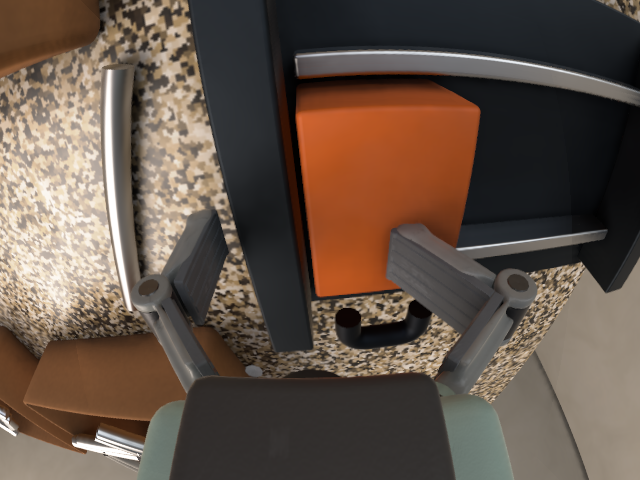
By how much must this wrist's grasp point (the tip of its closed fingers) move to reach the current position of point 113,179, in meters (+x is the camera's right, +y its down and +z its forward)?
(-0.117, -0.030, 0.016)

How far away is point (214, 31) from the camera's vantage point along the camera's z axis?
0.07 meters

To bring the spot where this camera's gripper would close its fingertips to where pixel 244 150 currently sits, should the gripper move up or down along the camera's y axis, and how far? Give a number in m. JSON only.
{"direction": "up", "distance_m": 0.025}

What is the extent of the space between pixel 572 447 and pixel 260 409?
255.0cm

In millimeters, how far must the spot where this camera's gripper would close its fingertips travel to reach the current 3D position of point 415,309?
56

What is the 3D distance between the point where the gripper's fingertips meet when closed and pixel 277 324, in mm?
55

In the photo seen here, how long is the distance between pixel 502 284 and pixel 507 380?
17.16 inches

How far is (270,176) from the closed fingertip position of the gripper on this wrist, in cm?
3.9

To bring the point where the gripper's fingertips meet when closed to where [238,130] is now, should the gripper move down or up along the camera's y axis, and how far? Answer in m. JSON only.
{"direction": "up", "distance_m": 0.030}

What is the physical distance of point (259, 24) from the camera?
2.96 inches

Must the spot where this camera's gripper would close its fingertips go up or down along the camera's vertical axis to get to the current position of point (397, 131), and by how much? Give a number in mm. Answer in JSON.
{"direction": "up", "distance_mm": 29}

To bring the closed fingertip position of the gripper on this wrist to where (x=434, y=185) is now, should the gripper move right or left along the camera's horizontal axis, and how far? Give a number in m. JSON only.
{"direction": "right", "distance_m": 0.039}

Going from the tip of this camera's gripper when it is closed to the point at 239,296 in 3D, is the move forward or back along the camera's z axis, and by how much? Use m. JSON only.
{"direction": "forward", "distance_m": 0.103}

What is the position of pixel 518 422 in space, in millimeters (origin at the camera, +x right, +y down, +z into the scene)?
(1325, 1218, 1611)

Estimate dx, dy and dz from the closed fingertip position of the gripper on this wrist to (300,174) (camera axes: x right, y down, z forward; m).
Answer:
(-0.011, -0.028, 0.019)

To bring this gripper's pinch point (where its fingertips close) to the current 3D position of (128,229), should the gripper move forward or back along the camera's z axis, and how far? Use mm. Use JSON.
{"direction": "forward", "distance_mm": 42}

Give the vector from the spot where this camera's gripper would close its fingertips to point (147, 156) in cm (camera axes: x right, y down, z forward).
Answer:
(-10.2, -4.4, 2.8)

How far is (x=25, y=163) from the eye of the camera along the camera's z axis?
6.01 inches

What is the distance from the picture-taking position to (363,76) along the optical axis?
12.7 cm

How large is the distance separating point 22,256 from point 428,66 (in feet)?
1.10
